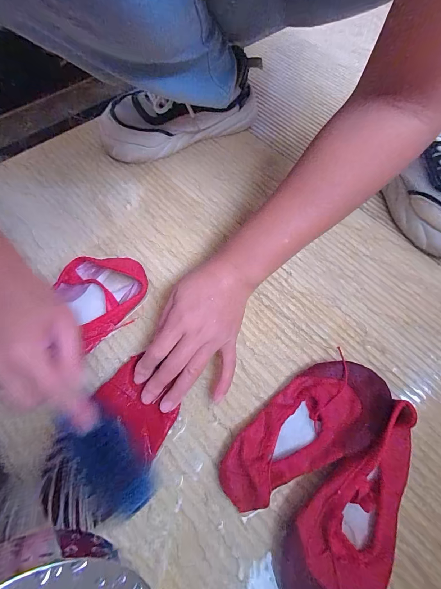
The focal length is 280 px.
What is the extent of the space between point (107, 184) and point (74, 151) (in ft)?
0.31

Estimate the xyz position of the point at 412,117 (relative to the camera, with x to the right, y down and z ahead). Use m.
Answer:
(0.141, -0.130, 0.208)

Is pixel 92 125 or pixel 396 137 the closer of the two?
pixel 396 137

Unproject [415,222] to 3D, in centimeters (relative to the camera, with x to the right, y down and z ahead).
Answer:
(24.9, -9.2, 36.2)

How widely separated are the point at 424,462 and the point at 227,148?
1.507ft

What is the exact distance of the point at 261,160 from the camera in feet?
1.45

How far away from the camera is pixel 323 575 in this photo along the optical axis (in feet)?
0.70

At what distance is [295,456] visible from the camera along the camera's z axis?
24.9 centimetres

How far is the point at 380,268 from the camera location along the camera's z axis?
35.9 cm

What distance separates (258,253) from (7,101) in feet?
1.62

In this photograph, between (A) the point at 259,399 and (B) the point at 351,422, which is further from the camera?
(A) the point at 259,399

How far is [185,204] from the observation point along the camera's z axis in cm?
39.0

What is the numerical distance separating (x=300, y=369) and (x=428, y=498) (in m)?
0.15

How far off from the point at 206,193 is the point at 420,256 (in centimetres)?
29.5

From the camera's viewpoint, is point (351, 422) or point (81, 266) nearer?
point (351, 422)

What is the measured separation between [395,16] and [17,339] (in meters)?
0.35

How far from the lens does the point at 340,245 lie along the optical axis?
37.1 centimetres

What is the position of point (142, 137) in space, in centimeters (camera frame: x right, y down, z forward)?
(-10.8, -21.8, 39.2)

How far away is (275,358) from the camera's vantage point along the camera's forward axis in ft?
0.99

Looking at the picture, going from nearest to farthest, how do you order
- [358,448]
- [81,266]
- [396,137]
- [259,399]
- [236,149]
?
[396,137] → [358,448] → [259,399] → [81,266] → [236,149]

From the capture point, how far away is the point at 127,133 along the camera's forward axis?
0.39 metres

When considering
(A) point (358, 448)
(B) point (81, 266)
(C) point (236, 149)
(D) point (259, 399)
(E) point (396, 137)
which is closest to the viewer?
(E) point (396, 137)

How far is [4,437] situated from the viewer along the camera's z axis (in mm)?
260
